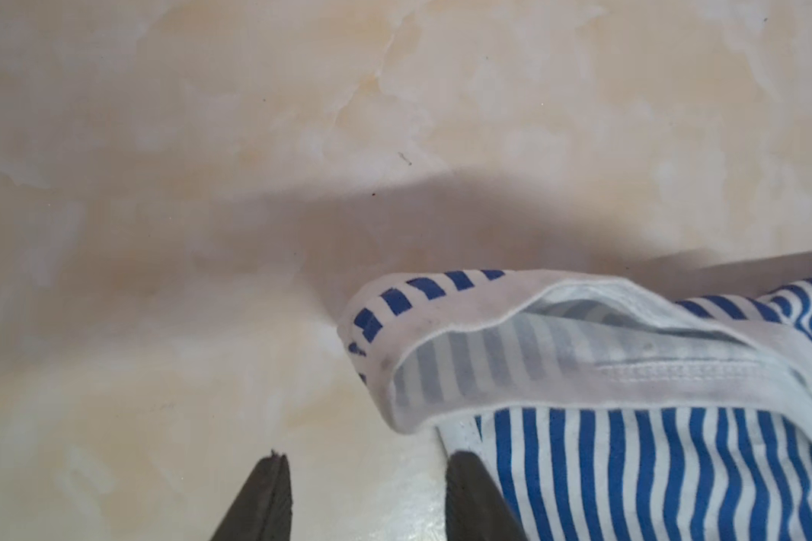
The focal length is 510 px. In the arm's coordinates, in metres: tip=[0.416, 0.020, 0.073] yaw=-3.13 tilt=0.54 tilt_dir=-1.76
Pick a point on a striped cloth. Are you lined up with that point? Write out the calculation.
Striped cloth: at (789, 476)
Going straight down, the gripper lands at: (336, 397)
Offset right in the picture ≈ 0.150 m
Offset up in the picture ≈ -0.031 m
Picture right, in the arm's axes = (cos(yaw), sin(yaw)) = (cos(-3.13), sin(-3.13)) = (-1.000, -0.012)
Picture up, in the arm's axes = (-sin(yaw), cos(yaw)) = (0.012, -1.000)
Move = offset right · picture right + offset up · picture up = 0.150 · (-1.000, -0.012) + (-0.031) · (0.012, -1.000) = (-0.150, 0.029) m
New position = tip + move = (0.416, 0.020) + (-0.150, 0.029) = (0.266, 0.049) m
Distance to move = √((-0.150)² + 0.029²) = 0.153 m
Lined up (within 0.02 m)? 0.153 ≥ 0.02, so no
